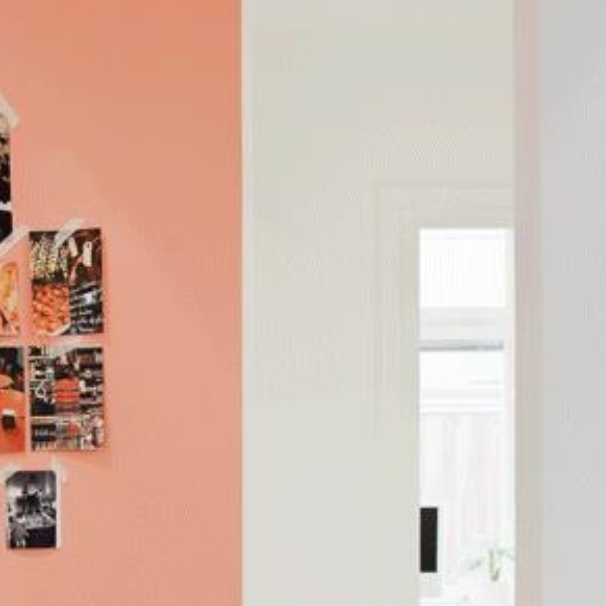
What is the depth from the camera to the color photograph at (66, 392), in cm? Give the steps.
Edges: (66, 347), (66, 452)
True span parallel to the image plane ~ 25.7 cm
Span in the image = 452 - 347 = 105 px
Focal length ~ 1690 px
Depth = focal length * true span / span in the image = 1690 * 25.7 / 105 = 413.6 cm
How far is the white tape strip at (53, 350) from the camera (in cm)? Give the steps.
Edges: (29, 353), (78, 347)
True span parallel to the image plane ~ 12.1 cm
Span in the image = sqrt((78 - 29)**2 + (353 - 347)**2) = 49 px
Depth = focal length * true span / span in the image = 1690 * 12.1 / 49 = 417.3 cm
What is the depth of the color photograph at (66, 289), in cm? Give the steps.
Edges: (64, 229), (64, 337)
True span parallel to the image plane ~ 26.6 cm
Span in the image = 337 - 229 = 108 px
Depth = focal length * true span / span in the image = 1690 * 26.6 / 108 = 416.2 cm
